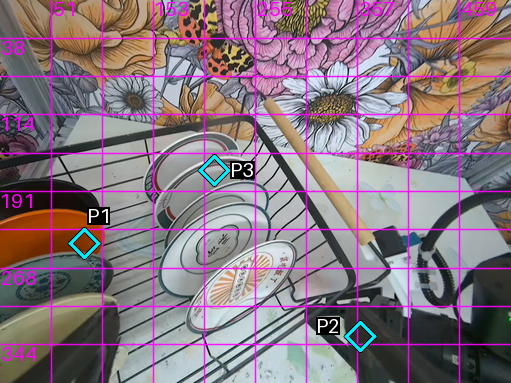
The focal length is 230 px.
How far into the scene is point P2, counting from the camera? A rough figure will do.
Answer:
9 centimeters
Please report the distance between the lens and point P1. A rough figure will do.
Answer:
30 centimeters
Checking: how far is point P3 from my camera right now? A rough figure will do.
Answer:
34 centimeters
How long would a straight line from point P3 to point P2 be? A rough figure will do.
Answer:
28 centimeters
